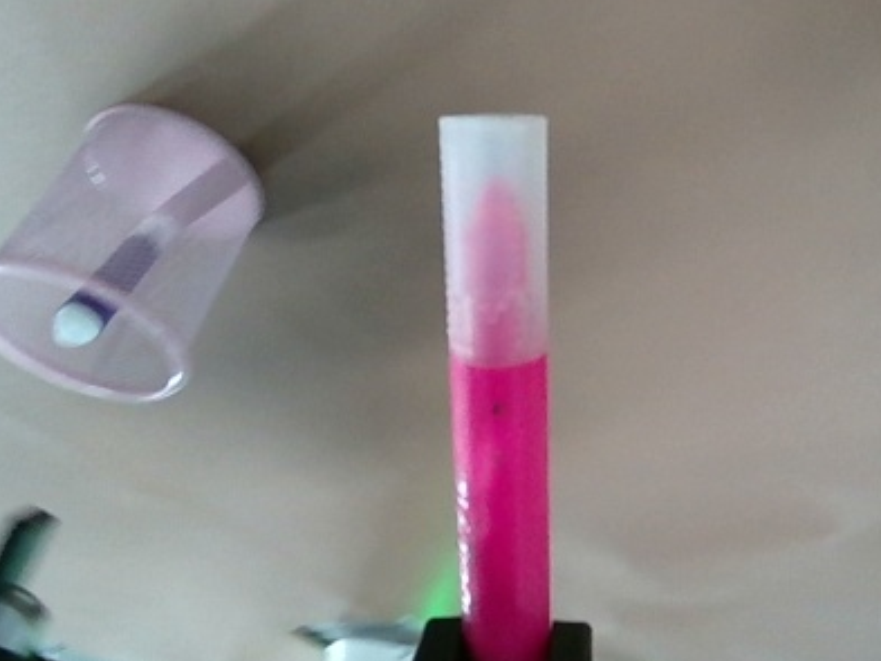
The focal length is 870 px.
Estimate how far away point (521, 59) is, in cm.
32.0
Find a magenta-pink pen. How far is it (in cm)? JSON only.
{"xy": [492, 153], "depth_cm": 11.9}
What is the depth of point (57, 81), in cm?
36.6
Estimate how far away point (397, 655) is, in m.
0.956
